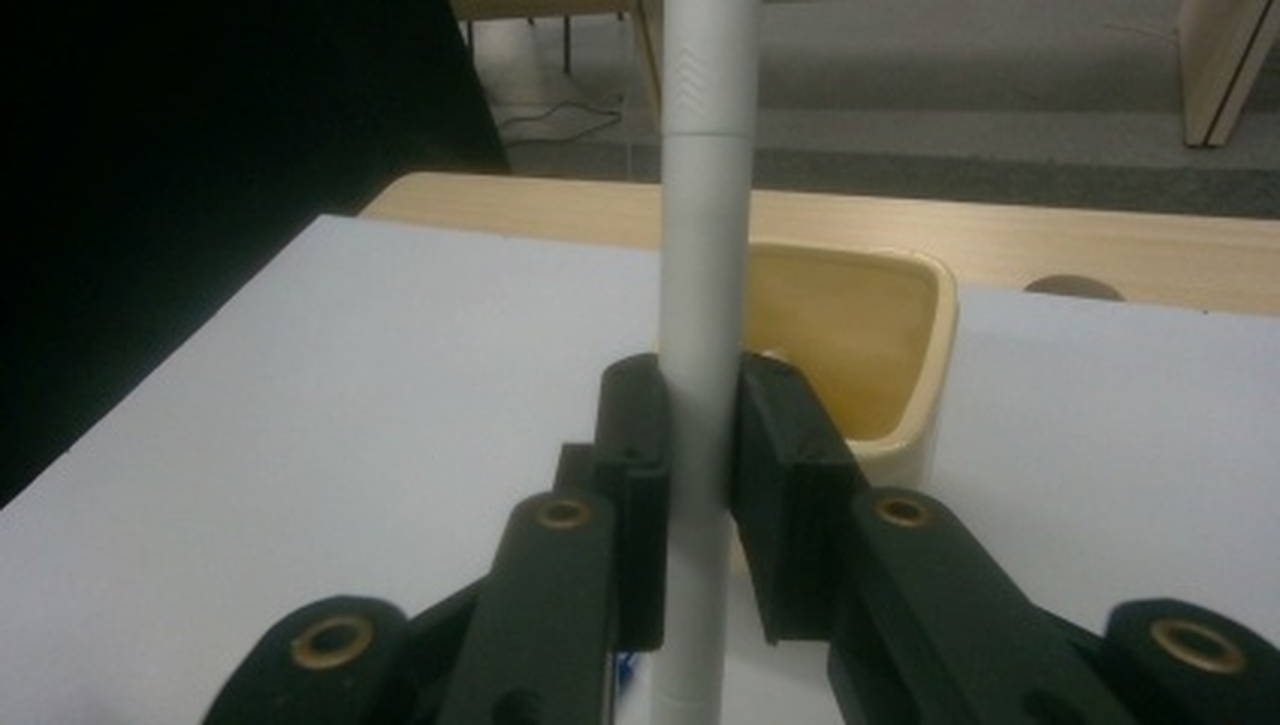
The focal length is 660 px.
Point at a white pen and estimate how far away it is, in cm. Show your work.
Location: (704, 273)
Opposite edges: (660, 361), (739, 363)
Apparent size = sqrt((739 - 660)^2 + (363 - 361)^2) = 79 px
Real size ≈ 1.1 cm
Distance from the camera = focal length * real size / apparent size = 660 * 1.1 / 79 = 9.2 cm
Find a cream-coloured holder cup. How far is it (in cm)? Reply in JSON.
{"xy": [895, 351], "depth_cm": 23.9}
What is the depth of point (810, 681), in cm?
23.6
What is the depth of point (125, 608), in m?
0.325
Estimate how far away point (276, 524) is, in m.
0.340
